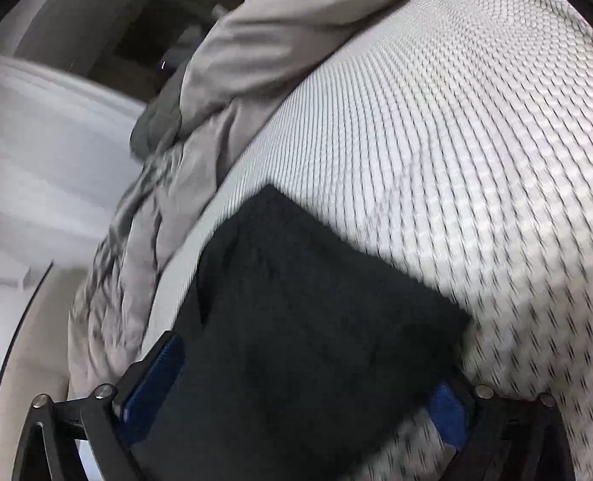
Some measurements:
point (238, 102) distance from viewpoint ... 43.9cm
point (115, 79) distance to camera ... 225.0cm
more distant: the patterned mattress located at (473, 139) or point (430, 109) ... point (430, 109)
